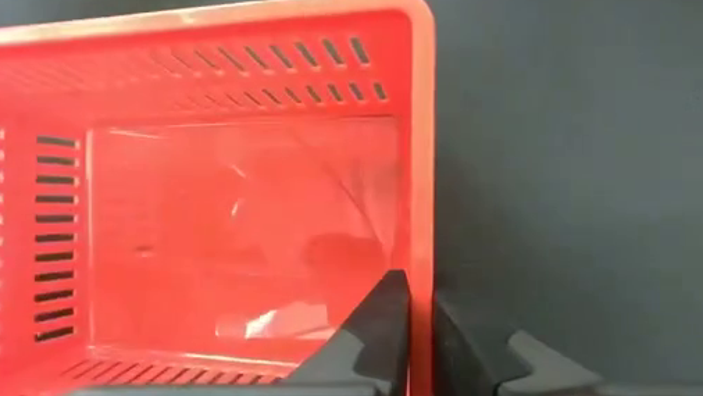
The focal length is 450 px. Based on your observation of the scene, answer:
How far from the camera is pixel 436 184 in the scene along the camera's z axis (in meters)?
0.15

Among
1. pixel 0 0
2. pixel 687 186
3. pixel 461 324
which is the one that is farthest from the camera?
pixel 0 0

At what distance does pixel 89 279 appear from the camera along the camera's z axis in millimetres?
182

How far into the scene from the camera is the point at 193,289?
0.17m

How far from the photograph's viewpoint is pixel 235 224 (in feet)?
0.55

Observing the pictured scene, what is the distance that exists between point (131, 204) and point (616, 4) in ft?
0.61

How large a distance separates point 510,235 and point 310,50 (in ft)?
0.29

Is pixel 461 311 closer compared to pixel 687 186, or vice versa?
pixel 461 311

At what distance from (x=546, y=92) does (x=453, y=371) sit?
4.25 inches

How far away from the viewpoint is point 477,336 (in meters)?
0.07

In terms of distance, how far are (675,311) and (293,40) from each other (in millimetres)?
139

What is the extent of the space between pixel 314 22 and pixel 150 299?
13.2cm

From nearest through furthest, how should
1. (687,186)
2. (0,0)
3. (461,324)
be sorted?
(461,324), (687,186), (0,0)

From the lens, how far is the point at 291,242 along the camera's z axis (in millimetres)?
163

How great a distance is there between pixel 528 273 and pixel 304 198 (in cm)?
8.1

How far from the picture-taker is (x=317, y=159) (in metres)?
0.16

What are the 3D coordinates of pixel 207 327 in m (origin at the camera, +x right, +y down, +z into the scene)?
(-0.054, 0.049, 0.170)

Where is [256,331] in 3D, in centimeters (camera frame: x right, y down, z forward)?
(-3.5, 4.9, 16.6)

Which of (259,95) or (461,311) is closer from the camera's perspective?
(461,311)

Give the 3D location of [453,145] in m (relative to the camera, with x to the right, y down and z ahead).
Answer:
(0.035, -0.018, 0.153)

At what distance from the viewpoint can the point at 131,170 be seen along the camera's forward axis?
17.7 centimetres

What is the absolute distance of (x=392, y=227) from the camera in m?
0.15
